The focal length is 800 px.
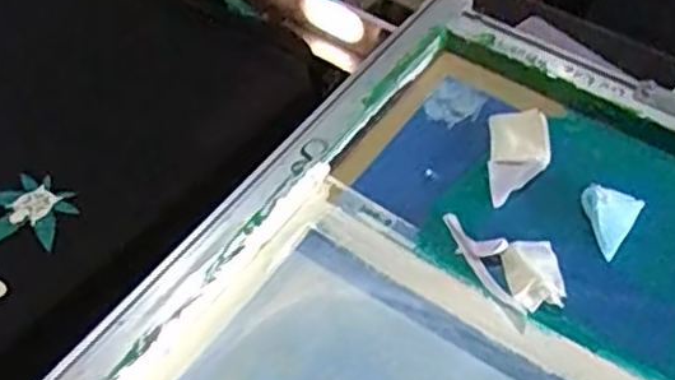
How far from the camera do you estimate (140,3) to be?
113.4cm

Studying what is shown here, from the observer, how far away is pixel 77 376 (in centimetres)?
55.7

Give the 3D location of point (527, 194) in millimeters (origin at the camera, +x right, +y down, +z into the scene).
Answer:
(166, 4, 693)

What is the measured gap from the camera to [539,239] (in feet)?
2.17

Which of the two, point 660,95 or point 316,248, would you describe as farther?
point 660,95

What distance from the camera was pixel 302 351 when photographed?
1.950 feet

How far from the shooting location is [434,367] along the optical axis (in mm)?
587

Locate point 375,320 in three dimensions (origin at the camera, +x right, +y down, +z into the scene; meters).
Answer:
(0.029, 0.101, 0.616)

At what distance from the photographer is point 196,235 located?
2.063 feet

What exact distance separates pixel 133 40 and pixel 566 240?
0.69 meters

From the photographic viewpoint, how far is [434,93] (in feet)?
2.53

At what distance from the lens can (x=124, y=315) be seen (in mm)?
587

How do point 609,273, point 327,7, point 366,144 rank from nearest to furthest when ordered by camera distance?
point 609,273 → point 366,144 → point 327,7

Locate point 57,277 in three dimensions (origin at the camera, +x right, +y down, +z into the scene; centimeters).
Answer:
(-23.4, 7.3, 66.9)

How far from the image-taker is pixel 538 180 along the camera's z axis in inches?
27.56

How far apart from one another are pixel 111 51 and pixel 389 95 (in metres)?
0.50

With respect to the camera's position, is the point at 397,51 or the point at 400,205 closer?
the point at 400,205

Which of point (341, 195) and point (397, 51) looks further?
point (397, 51)

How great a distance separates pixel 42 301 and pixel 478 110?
1.388 feet

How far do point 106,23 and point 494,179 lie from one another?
684mm

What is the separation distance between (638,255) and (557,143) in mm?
131

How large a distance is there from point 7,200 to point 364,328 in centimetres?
35.8

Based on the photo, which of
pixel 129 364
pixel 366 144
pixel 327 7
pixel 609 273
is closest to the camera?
pixel 129 364
